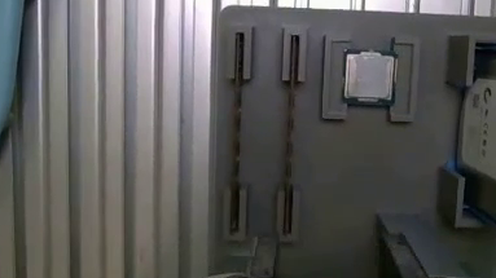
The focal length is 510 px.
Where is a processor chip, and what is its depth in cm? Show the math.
Pixel: (371, 69)
Endpoints: (367, 105), (371, 51)
Apparent size = sqrt((371 - 367)^2 + (105 - 51)^2) = 54 px
True size: about 3.7 cm
Distance = focal length * true size / apparent size = 510 * 3.7 / 54 = 34.9 cm
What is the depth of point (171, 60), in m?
0.36
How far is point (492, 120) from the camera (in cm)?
30.8
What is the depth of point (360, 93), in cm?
34.7
